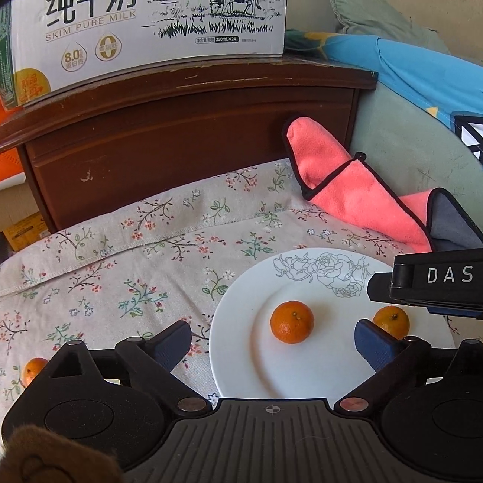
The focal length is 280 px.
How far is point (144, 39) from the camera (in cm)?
21.8
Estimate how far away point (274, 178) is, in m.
0.359
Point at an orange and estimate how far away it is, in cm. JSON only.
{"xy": [292, 321], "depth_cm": 20.2}
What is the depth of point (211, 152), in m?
0.317
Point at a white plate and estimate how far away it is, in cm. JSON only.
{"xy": [251, 364], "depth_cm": 19.2}
